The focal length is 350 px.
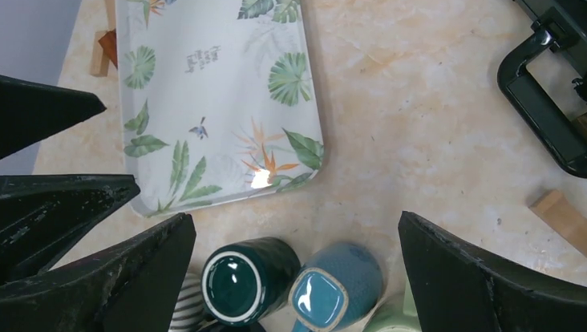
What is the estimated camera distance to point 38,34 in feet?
2.106

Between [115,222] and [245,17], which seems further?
[115,222]

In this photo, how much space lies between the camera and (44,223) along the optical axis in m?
0.159

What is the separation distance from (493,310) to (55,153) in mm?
709

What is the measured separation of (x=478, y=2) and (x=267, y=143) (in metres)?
0.291

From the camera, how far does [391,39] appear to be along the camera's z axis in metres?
0.408

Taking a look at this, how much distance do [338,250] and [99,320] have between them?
0.957ft

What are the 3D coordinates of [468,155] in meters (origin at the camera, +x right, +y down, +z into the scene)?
(0.185, -0.011, 0.359)

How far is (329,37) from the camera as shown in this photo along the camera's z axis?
439mm

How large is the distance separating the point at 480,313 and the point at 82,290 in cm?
9.0

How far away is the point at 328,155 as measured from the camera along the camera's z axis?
41.9 centimetres

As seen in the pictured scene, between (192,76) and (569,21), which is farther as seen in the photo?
(192,76)

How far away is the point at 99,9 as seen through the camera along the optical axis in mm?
613

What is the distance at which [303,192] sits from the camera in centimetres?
42.5

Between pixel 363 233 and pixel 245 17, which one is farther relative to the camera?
pixel 245 17

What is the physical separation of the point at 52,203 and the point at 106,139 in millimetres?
458

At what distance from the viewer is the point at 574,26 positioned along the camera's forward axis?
286mm

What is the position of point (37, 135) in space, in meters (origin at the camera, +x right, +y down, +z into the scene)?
(-0.166, -0.019, 0.228)

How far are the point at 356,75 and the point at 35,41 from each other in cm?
59.9

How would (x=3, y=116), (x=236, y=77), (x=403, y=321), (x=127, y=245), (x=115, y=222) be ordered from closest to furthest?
(x=127, y=245) < (x=3, y=116) < (x=403, y=321) < (x=236, y=77) < (x=115, y=222)

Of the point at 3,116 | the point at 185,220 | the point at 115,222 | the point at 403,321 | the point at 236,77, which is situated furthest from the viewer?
the point at 115,222

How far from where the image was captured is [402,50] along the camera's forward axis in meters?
0.401

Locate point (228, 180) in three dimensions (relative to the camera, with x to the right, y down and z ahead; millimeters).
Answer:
(-86, 19, 463)
